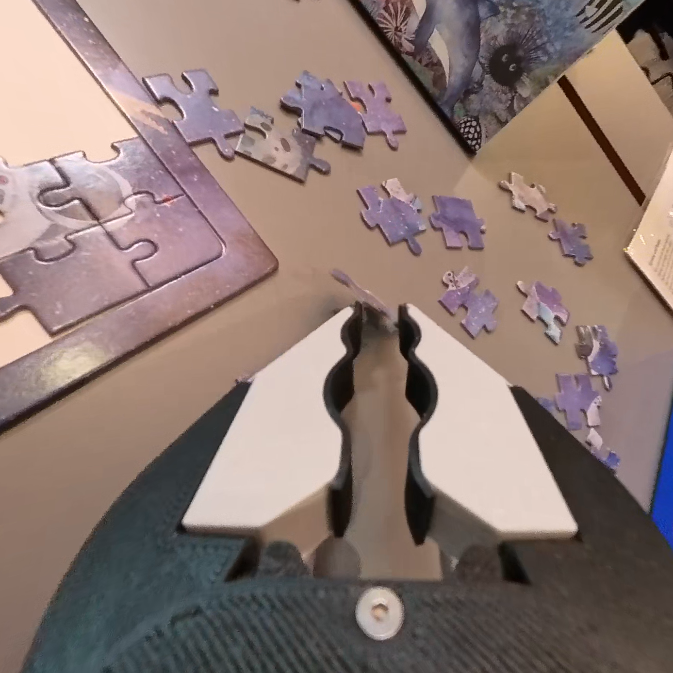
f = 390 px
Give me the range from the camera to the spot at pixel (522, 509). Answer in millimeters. 63 mm.
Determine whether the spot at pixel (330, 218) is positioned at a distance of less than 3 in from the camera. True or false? False.
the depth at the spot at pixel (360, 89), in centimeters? 21.6 cm.
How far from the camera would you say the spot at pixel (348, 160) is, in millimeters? 199 mm.
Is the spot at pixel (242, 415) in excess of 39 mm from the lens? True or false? True.
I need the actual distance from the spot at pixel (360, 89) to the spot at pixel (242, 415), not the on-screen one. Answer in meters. 0.202 m.
